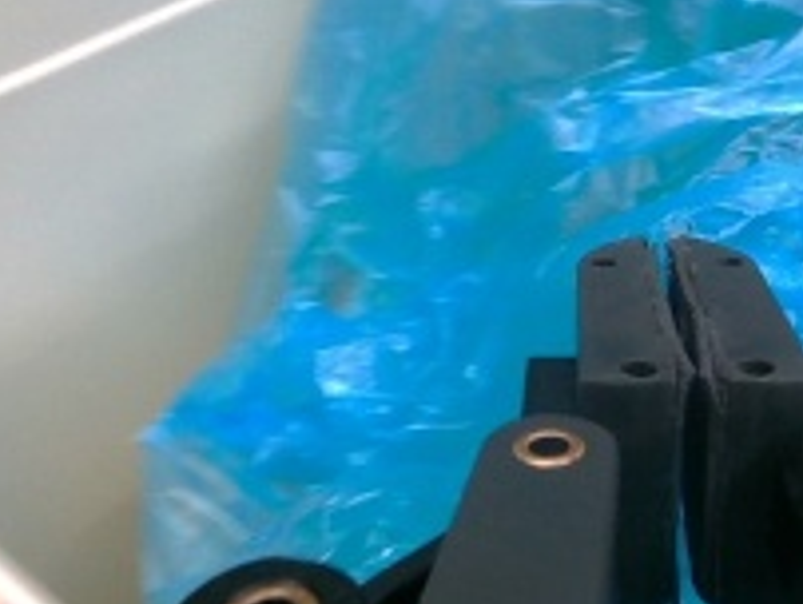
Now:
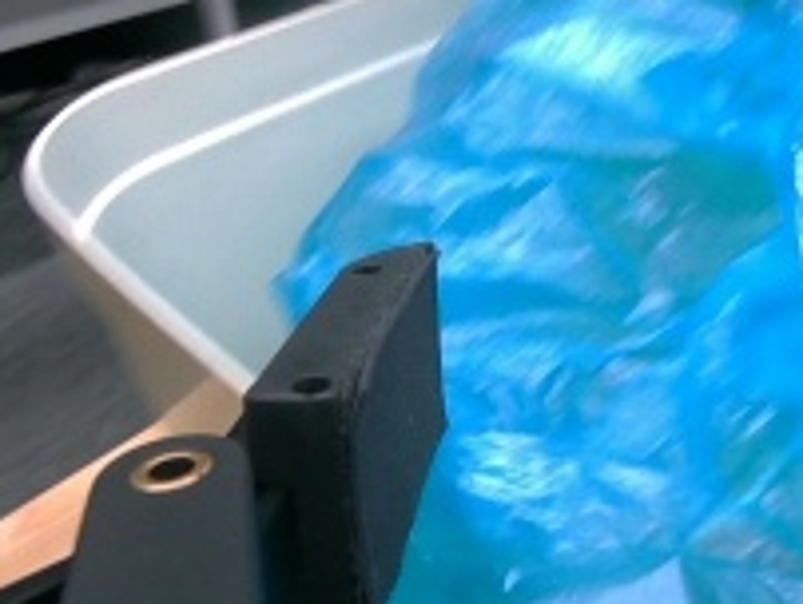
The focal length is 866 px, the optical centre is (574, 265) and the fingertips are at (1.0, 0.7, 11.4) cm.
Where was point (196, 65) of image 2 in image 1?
out of view
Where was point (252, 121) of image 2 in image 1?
[17, 80]
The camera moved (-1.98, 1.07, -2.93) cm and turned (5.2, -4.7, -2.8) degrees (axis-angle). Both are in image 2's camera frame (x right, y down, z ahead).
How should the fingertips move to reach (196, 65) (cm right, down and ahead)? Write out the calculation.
Same point in image 1: out of view, so can't triangulate
Estimated depth ~ 20.6 cm
Right of the camera = (x - centre x) * depth / focal length = (196 - 574) * 20.6 / 866 = -9.0 cm
Down from the camera = (y - centre y) * depth / focal length = (65 - 265) * 20.6 / 866 = -4.8 cm
Offset = (right, down, depth) - fingertips = (-9.0, -4.8, 20.6) - (1.0, 0.7, 11.4) = (-10.0, -5.5, 9.2) cm
Would closing now pinch that exact spot? no
